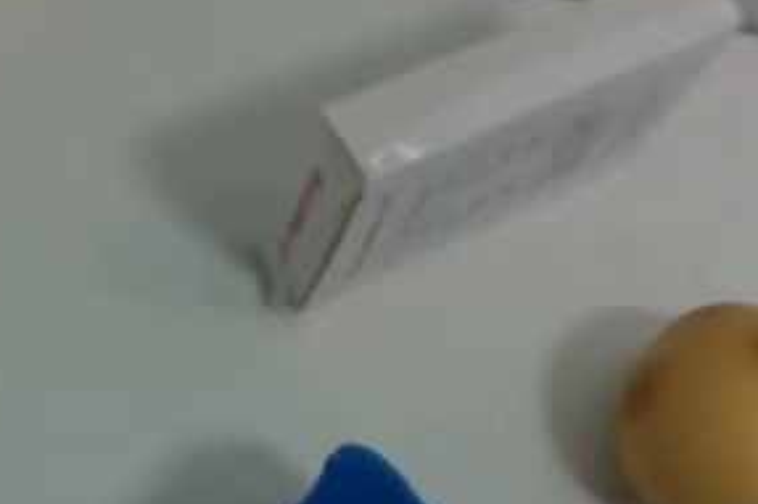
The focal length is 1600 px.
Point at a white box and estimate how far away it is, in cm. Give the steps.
Position in the image: (505, 127)
Edge pixels: (282, 221), (737, 9)
Apparent size = √((737 - 282)² + (221 - 9)²) = 502 px
Real size ≈ 14.9 cm
Depth = focal length × real size / apparent size = 1600 × 14.9 / 502 = 47.5 cm
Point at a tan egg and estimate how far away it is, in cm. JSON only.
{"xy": [730, 415], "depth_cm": 44.5}
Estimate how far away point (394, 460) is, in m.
0.473
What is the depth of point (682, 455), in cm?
45.1
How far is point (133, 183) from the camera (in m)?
0.494
